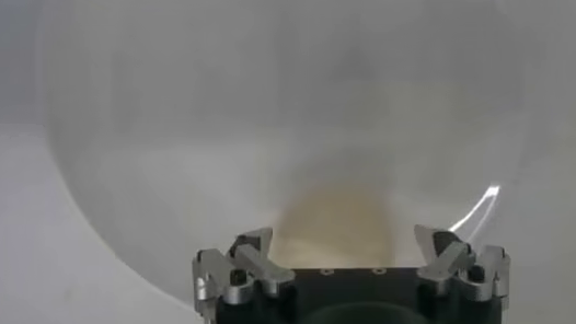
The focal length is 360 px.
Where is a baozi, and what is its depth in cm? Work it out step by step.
Pixel: (338, 218)
Opposite edges: (274, 226), (391, 226)
Size in the image = 391 - 274 = 117 px
Real size ≈ 8.5 cm
Distance = focal length * real size / size in the image = 360 * 8.5 / 117 = 26.2 cm
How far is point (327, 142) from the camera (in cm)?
25.8
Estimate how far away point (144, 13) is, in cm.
22.7
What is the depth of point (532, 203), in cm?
29.3
